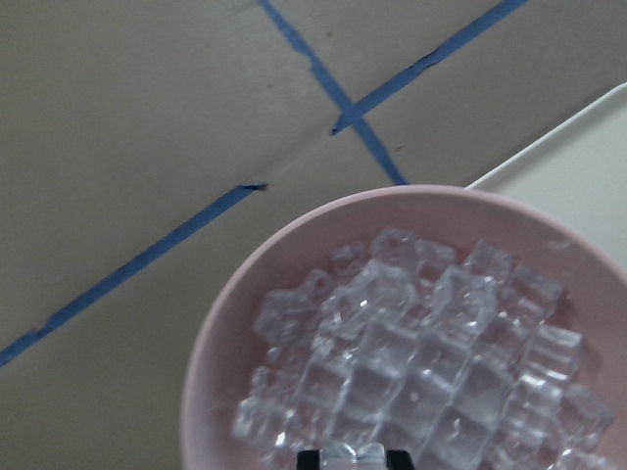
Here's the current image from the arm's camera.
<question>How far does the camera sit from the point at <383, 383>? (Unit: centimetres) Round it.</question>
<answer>about 22 centimetres</answer>
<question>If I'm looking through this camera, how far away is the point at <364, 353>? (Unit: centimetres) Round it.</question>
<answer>about 22 centimetres</answer>
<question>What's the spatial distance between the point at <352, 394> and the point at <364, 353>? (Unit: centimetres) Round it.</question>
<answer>about 2 centimetres</answer>
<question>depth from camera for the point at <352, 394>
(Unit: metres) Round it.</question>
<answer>about 0.22 metres</answer>
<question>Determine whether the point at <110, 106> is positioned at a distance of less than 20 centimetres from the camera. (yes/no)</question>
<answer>no</answer>
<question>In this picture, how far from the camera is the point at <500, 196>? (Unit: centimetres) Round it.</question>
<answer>about 28 centimetres</answer>
